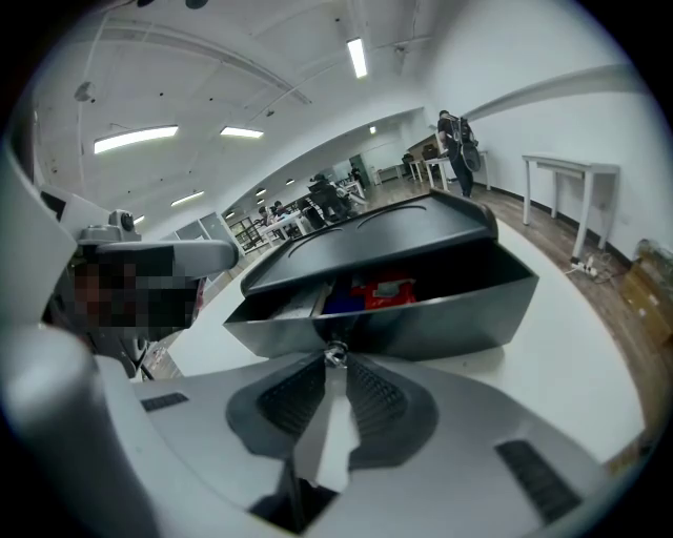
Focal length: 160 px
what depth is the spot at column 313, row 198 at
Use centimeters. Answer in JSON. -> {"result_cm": 244.4}
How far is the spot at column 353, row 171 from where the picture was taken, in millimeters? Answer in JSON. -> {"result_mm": 4672}
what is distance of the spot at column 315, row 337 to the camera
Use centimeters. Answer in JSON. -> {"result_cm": 12.0}
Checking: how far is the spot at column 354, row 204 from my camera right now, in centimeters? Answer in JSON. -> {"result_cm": 281.4}
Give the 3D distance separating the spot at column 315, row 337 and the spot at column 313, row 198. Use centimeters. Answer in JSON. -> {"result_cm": 267.8}
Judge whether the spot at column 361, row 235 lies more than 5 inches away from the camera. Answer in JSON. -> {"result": true}
